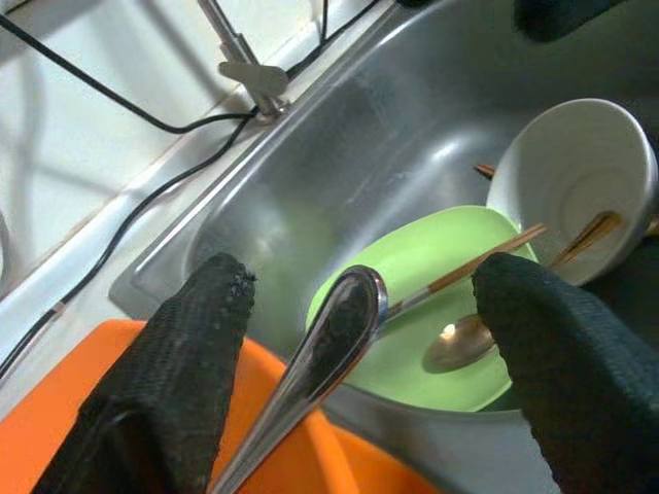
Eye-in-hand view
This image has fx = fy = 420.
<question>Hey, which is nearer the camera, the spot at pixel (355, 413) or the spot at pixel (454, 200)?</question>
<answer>The spot at pixel (355, 413)</answer>
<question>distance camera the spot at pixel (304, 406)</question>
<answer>10.6 centimetres</answer>
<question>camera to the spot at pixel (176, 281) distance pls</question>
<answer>33.3 centimetres</answer>
